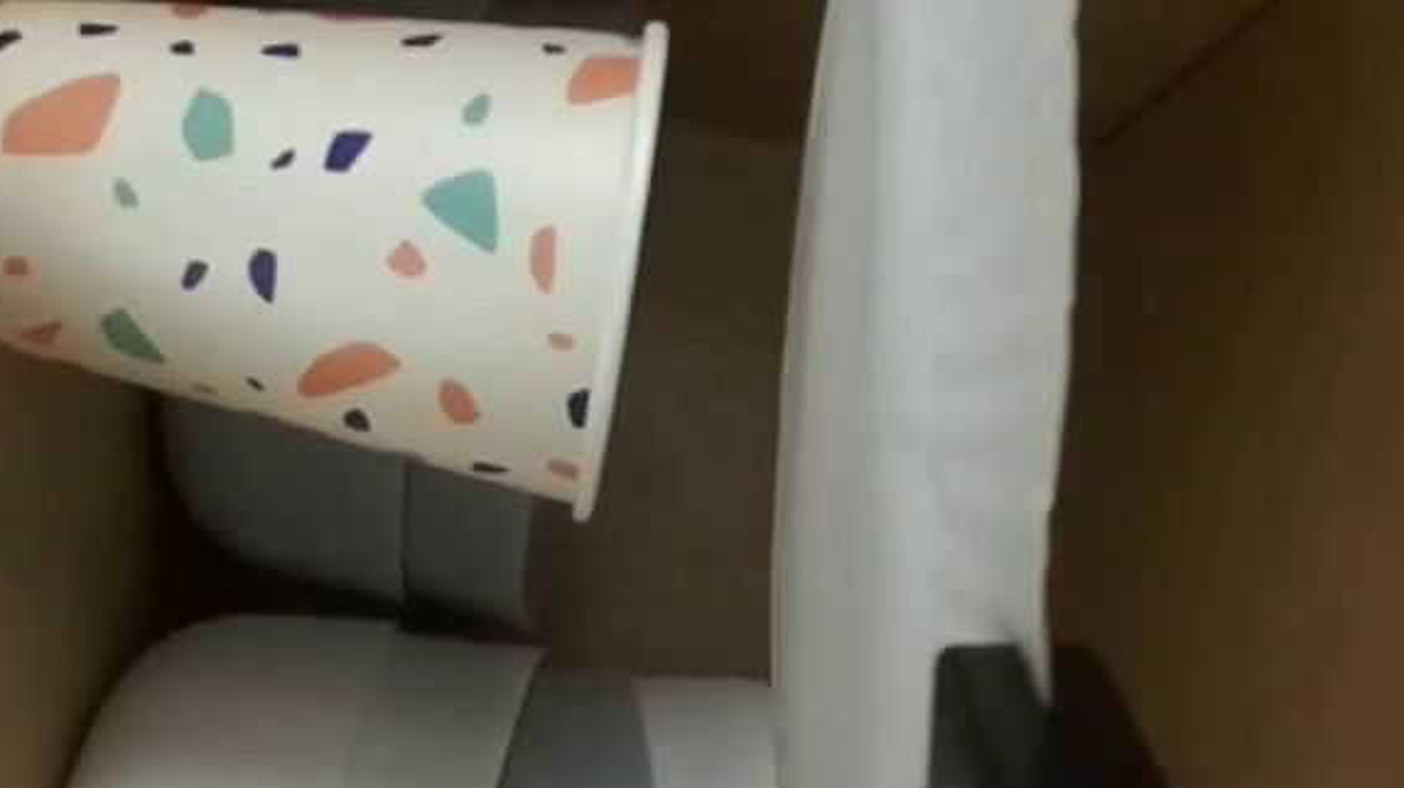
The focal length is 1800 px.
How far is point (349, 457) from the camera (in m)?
0.44
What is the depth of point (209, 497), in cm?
46.2
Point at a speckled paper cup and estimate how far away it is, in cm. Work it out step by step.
Position in the image: (293, 209)
Edge pixels: (260, 412), (320, 16)
Size in pixels = sqrt((320 - 260)^2 + (412 - 16)^2) = 401 px
Physical size ≈ 6.6 cm
Distance = focal length * physical size / size in pixels = 1800 * 6.6 / 401 = 29.6 cm
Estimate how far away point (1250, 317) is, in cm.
40.4
